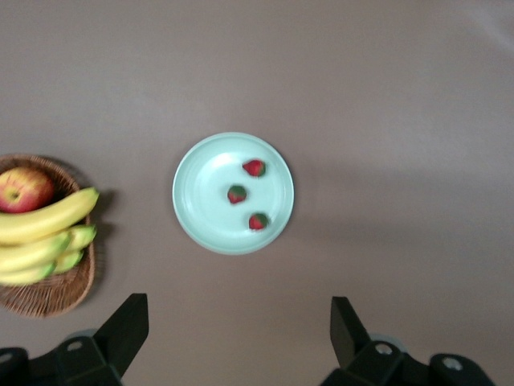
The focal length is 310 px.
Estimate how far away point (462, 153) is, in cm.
52.6
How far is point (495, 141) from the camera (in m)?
0.523
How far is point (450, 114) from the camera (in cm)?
51.5
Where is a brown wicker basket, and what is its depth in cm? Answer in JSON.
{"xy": [48, 293], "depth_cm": 55.0}
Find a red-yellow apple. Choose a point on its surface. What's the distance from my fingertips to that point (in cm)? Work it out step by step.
Where the fingertips would meet: at (240, 314), depth: about 16.4 cm
Red-yellow apple: at (24, 189), depth: about 46.0 cm
Forward = object depth - fingertip depth = 46.0 - 16.4 = 29.6 cm
Right of the fingertips: about -34.1 cm
Down from the fingertips: about -7.3 cm
Distance = sqrt(forward^2 + right^2 + down^2) = sqrt(29.6^2 + (-34.1)^2 + (-7.3)^2) = 45.7 cm
